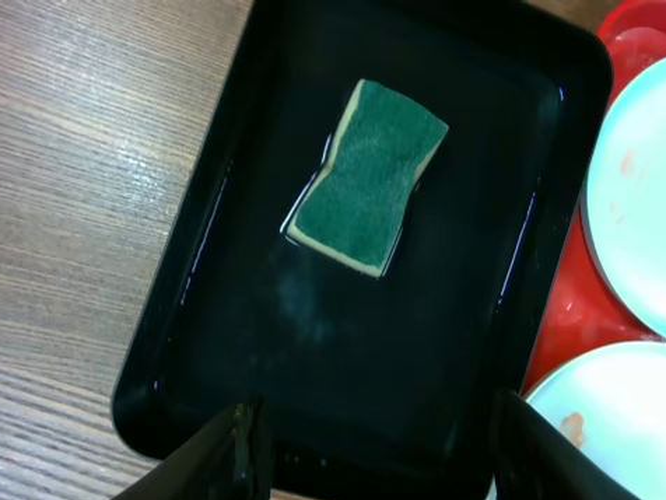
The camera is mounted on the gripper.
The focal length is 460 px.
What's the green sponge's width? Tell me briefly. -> Best guess: 47 millimetres.
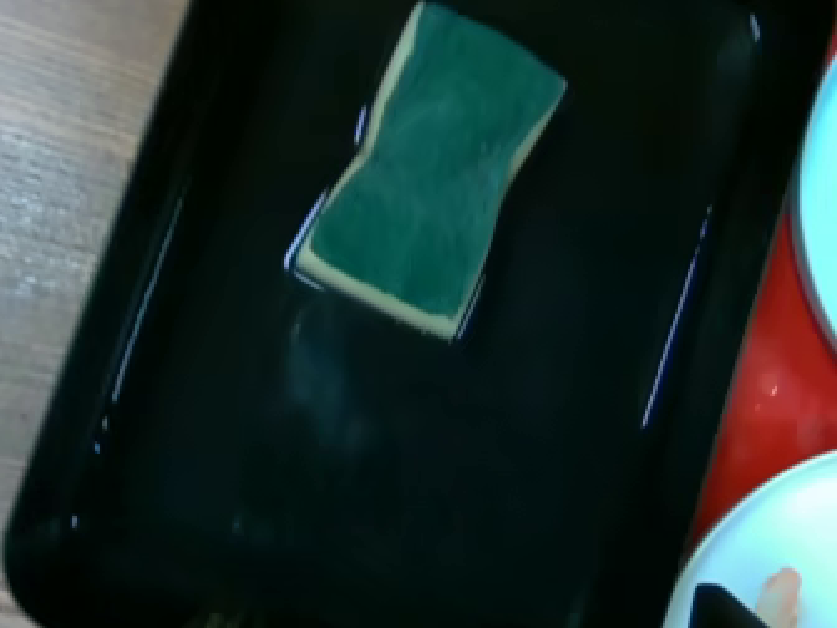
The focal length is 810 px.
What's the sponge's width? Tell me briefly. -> Best guess: 47 millimetres.
